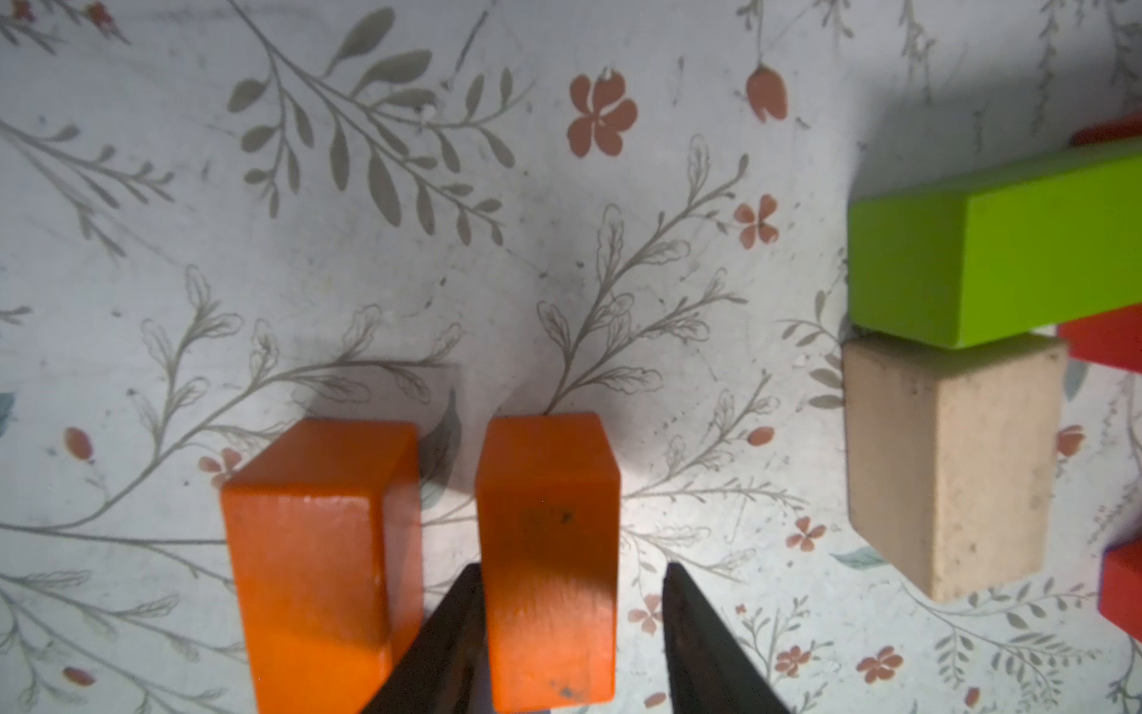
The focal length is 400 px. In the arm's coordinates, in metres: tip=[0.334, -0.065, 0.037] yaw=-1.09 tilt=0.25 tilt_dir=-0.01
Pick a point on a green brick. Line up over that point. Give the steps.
Green brick: pixel (1001, 248)
Spot straight below the gripper: (571, 582)
Offset right in the image ≈ 0.081 m
Offset up in the image ≈ 0.072 m
Image right, in the arm's axes = (cos(yaw), sin(yaw)) = (cos(-1.09), sin(-1.09)) = (0.462, -0.887)
Image up, in the arm's axes = (-sin(yaw), cos(yaw)) = (0.887, 0.462)
Move = offset right · image right + offset up · image up = 0.081 · (0.462, -0.887) + 0.072 · (0.887, 0.462) = (0.101, -0.039) m
Goal = tip + move = (0.334, -0.065) + (0.101, -0.039) = (0.435, -0.104) m
Distance to move = √(0.101² + (-0.039)²) = 0.108 m
Lined up already (within 0.02 m)? 0.108 ≥ 0.02, so no
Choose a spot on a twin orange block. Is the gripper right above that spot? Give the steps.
Twin orange block: pixel (322, 525)
Spot straight below the gripper: (571, 582)
Offset right in the image ≈ -0.050 m
Offset up in the image ≈ 0.024 m
Image right, in the arm's axes = (cos(yaw), sin(yaw)) = (cos(-1.09), sin(-1.09)) = (0.462, -0.887)
Image up, in the arm's axes = (-sin(yaw), cos(yaw)) = (0.887, 0.462)
Move = offset right · image right + offset up · image up = -0.050 · (0.462, -0.887) + 0.024 · (0.887, 0.462) = (-0.002, 0.055) m
Goal = tip + move = (0.334, -0.065) + (-0.002, 0.055) = (0.332, -0.010) m
Distance to move = √((-0.002)² + 0.055²) = 0.055 m
Lined up (within 0.02 m)? 0.055 ≥ 0.02, so no
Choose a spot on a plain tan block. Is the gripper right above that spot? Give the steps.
Plain tan block: pixel (946, 458)
Spot straight below the gripper: (571, 582)
Offset right in the image ≈ 0.083 m
Offset up in the image ≈ 0.030 m
Image right, in the arm's axes = (cos(yaw), sin(yaw)) = (cos(-1.09), sin(-1.09)) = (0.462, -0.887)
Image up, in the arm's axes = (-sin(yaw), cos(yaw)) = (0.887, 0.462)
Move = offset right · image right + offset up · image up = 0.083 · (0.462, -0.887) + 0.030 · (0.887, 0.462) = (0.065, -0.060) m
Goal = tip + move = (0.334, -0.065) + (0.065, -0.060) = (0.399, -0.125) m
Distance to move = √(0.065² + (-0.060)²) = 0.088 m
Lined up (within 0.02 m)? 0.088 ≥ 0.02, so no
